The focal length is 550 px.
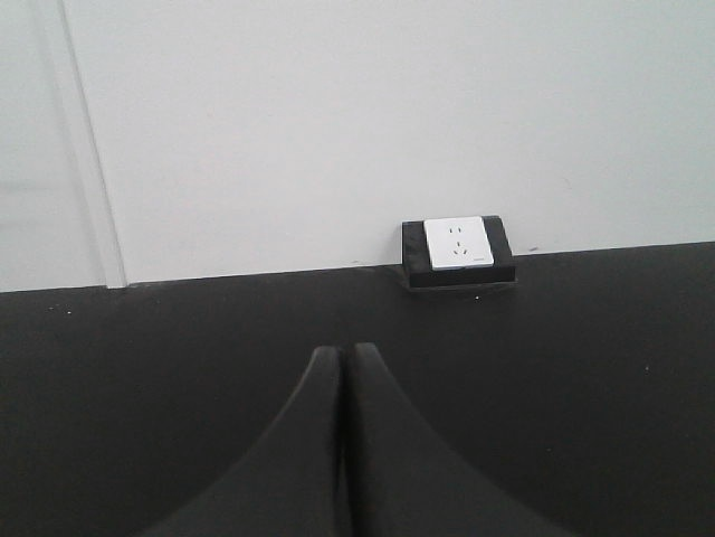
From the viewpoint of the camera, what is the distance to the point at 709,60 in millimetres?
751

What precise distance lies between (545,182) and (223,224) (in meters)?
0.480

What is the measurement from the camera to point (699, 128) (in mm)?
787

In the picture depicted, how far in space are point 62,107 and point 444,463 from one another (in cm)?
80.2

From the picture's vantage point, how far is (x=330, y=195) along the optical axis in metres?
0.801

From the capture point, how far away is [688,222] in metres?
0.842

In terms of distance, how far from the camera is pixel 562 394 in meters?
0.525

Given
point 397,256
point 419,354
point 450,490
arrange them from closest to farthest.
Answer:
point 450,490
point 419,354
point 397,256

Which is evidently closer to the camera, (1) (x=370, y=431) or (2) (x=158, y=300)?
(1) (x=370, y=431)

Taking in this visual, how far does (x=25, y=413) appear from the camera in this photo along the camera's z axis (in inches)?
21.61

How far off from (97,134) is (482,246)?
0.556 m

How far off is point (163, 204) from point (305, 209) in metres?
0.206

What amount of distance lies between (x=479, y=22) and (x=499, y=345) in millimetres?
418

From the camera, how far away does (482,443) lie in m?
0.470

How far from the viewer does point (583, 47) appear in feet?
2.417

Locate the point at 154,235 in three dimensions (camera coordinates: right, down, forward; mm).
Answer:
(-287, -10, 811)

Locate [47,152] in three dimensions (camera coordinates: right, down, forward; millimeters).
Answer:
(-417, -125, 760)

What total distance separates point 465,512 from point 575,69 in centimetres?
79.5

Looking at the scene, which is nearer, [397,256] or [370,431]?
[370,431]

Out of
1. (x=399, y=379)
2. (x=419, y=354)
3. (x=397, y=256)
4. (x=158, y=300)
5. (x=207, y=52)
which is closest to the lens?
(x=399, y=379)

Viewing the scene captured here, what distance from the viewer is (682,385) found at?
526 mm

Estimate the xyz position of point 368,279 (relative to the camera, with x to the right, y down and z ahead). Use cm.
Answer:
(3.0, 5.4, 79.5)
